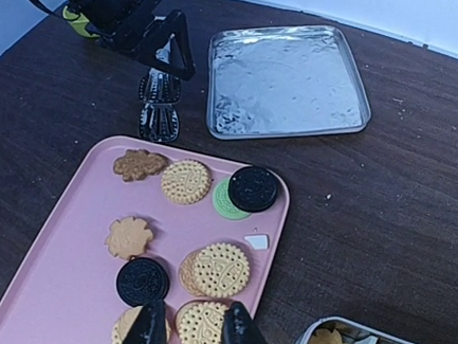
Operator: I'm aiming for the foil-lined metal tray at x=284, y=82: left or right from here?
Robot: Right.
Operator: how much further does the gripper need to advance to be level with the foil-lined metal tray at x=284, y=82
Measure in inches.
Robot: 13.8 in.
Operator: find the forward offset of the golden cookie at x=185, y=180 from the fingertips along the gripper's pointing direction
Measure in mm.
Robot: 233 mm.
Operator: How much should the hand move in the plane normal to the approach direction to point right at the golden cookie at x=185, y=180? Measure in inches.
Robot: Left by 0.2 in, down by 4.0 in.
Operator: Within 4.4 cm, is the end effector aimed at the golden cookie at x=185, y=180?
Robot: No.
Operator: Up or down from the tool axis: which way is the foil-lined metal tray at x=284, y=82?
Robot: Down.
